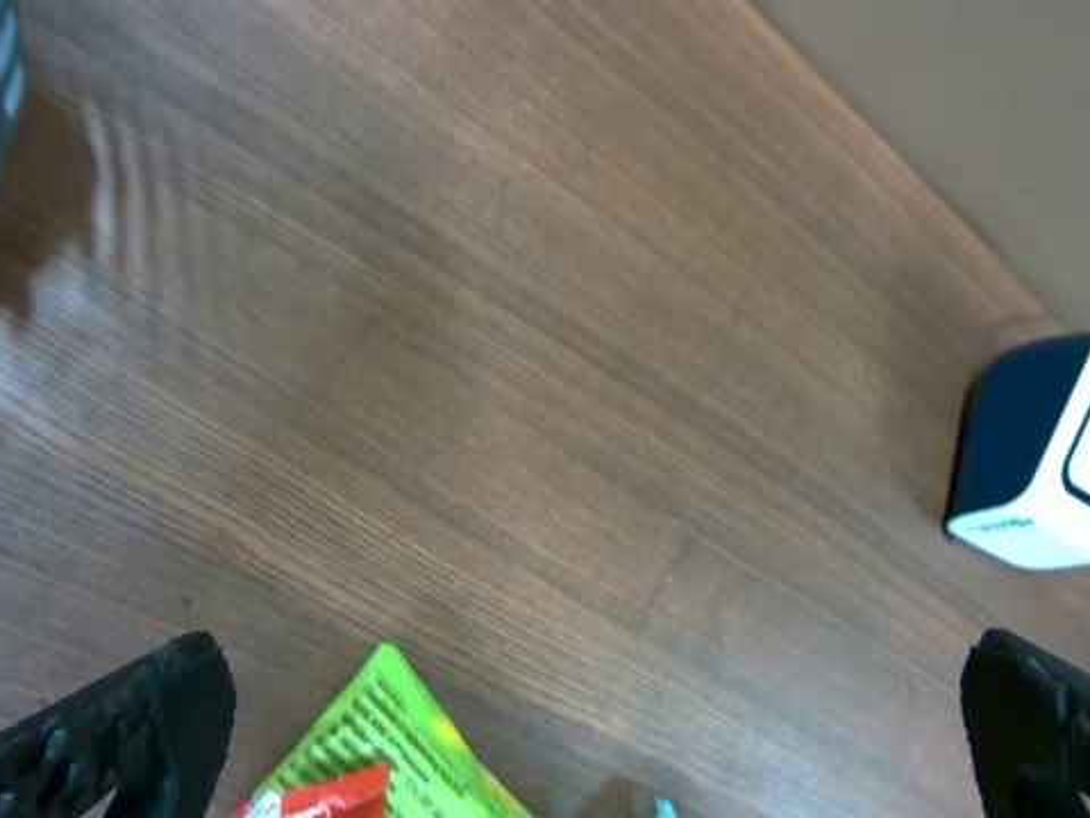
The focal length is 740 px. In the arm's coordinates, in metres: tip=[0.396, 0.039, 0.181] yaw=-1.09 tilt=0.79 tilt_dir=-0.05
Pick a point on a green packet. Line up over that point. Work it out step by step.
Green packet: pixel (384, 723)
Going straight down, the gripper lands at: (347, 598)
Gap right in the picture ≈ 0.009 m
Gap up in the picture ≈ -0.037 m
Picture right, in the arm's axes = (cos(yaw), sin(yaw)) = (cos(-1.09), sin(-1.09)) = (0.462, -0.887)
Picture up, in the arm's axes = (-sin(yaw), cos(yaw)) = (0.887, 0.462)
Move = gap right × picture right + gap up × picture up = 0.009 × (0.462, -0.887) + (-0.037) × (0.887, 0.462) = (-0.029, -0.025) m
Target = tip + move = (0.396, 0.039) + (-0.029, -0.025) = (0.367, 0.014) m
Length of the move = √((-0.029)² + (-0.025)²) = 0.038 m
Lined up before moving (within 0.02 m)? 0.038 ≥ 0.02, so no
